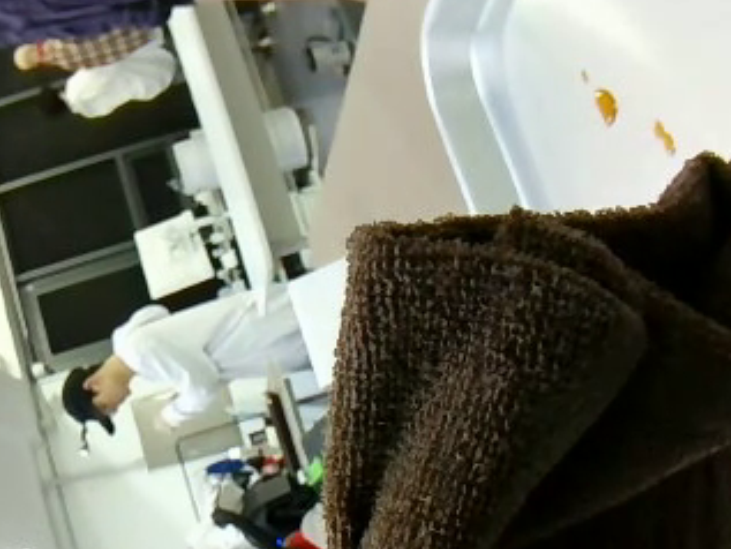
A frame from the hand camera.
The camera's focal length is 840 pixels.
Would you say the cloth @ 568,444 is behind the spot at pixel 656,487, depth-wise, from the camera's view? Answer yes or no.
no
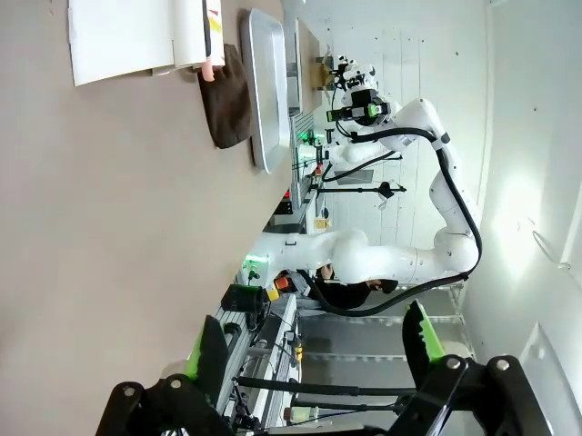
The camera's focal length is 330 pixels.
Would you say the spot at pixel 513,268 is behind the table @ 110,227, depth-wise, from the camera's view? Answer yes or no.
yes
